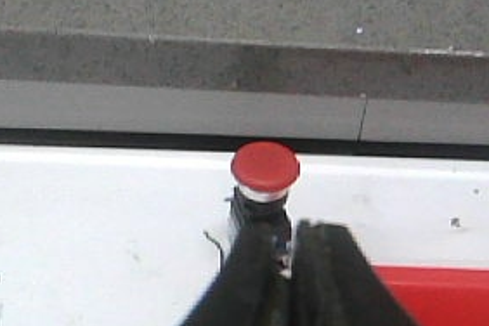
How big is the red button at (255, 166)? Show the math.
Real size ~ 3.3 cm
Edges: (231, 166), (299, 166)
Apparent size = 299 - 231 = 68 px
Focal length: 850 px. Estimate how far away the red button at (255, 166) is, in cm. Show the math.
Distance from the camera = focal length * real size / apparent size = 850 * 3.3 / 68 = 41.2 cm
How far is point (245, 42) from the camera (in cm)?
52.9
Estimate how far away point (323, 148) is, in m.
0.60
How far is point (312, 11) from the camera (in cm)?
56.3
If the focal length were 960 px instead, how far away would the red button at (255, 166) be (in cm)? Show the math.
Distance from the camera = focal length * real size / apparent size = 960 * 3.3 / 68 = 46.6 cm
